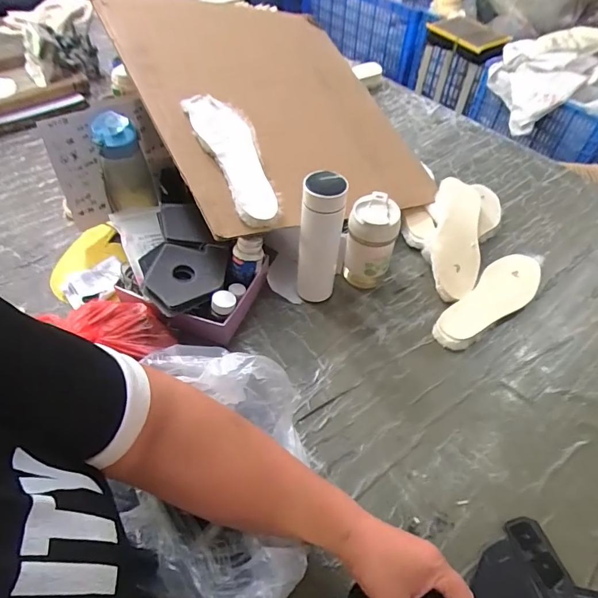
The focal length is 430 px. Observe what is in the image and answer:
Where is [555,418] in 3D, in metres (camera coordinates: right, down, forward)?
(0.374, 0.174, 0.623)

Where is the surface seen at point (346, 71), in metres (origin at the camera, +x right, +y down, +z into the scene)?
(0.106, -0.506, 0.951)

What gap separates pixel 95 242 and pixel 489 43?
1.94m

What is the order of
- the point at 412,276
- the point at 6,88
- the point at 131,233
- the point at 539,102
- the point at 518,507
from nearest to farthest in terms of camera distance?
1. the point at 518,507
2. the point at 131,233
3. the point at 412,276
4. the point at 6,88
5. the point at 539,102

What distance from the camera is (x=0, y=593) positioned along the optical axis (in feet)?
0.67

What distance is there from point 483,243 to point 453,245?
0.341ft

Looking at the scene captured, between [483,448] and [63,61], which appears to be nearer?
[483,448]

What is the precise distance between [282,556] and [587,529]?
0.41 meters

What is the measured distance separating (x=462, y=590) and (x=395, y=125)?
1.02 meters

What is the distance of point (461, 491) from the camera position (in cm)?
55.7

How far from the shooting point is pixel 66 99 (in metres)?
1.05

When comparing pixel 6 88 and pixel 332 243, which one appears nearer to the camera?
pixel 332 243

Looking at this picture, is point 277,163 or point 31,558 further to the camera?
point 277,163

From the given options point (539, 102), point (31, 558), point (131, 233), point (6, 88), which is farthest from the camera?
point (539, 102)

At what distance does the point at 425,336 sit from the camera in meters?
0.71

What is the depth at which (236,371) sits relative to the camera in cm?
36.5

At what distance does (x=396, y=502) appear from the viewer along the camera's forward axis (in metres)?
0.55

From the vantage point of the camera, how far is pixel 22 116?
0.98m

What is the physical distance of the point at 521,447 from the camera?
595 mm

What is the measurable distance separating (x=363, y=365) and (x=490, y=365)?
0.663 ft

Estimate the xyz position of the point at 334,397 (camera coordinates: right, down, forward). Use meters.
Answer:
(0.053, 0.148, 0.642)

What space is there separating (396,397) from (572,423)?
0.25 m

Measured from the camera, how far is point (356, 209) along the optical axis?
0.70 m
